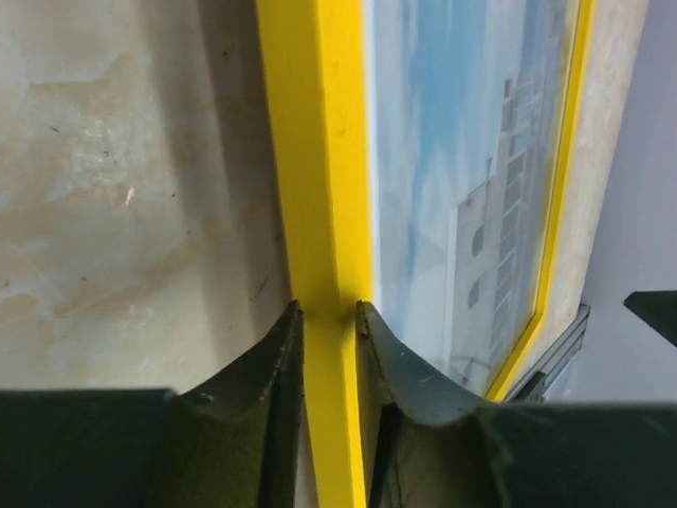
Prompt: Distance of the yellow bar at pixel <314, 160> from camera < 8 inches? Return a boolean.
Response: true

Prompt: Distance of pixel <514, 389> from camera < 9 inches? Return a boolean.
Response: false

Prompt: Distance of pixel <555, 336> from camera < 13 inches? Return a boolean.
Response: false

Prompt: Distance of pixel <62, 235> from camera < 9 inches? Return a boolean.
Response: true

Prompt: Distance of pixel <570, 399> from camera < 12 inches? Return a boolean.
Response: false

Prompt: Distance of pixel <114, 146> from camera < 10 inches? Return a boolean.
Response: true

